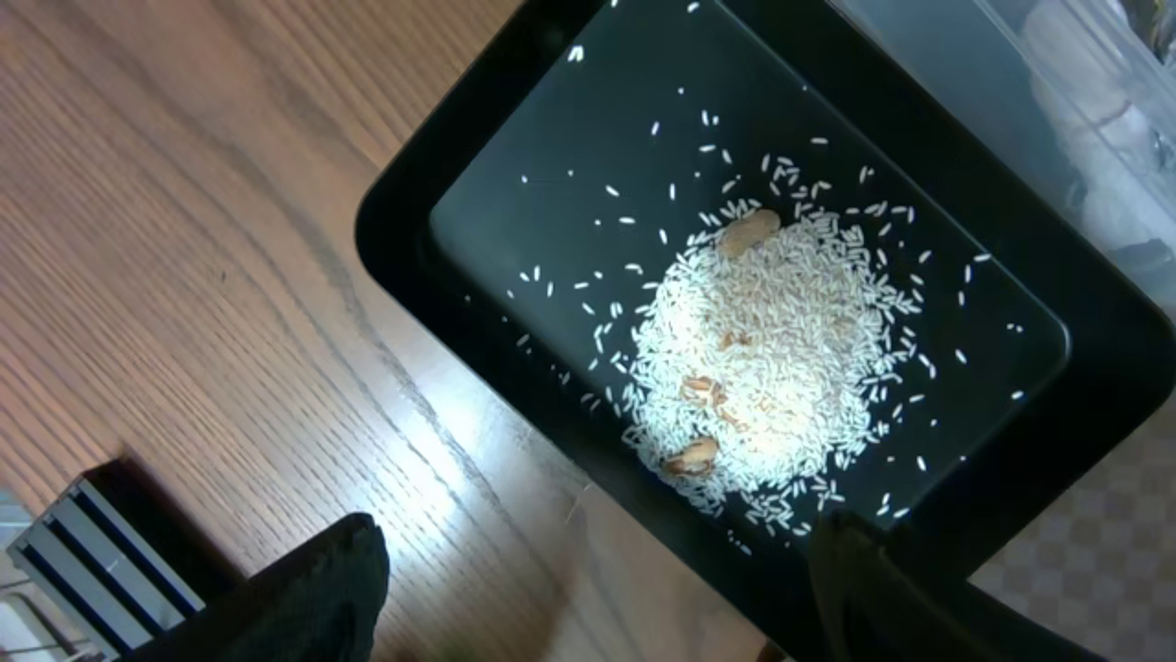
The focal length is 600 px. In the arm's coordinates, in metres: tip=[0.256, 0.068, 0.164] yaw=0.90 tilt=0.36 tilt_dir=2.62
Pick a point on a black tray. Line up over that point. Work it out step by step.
Black tray: pixel (476, 219)
Where the gripper would land: (612, 370)
Offset right in the picture ≈ -0.061 m
Offset up in the picture ≈ 0.066 m
Picture right, in the arm's axes = (cos(yaw), sin(yaw)) = (cos(0.90), sin(0.90)) = (0.622, 0.783)
Picture up, in the arm's axes = (-sin(yaw), cos(yaw)) = (-0.783, 0.622)
Move = offset right × picture right + offset up × picture up = -0.061 × (0.622, 0.783) + 0.066 × (-0.783, 0.622) = (-0.090, -0.007) m
New position = tip + move = (0.256, 0.068) + (-0.090, -0.007) = (0.166, 0.061) m
Length of the move = √((-0.090)² + (-0.007)²) = 0.090 m
Lined up before moving (within 0.02 m)? 0.090 ≥ 0.02, so no
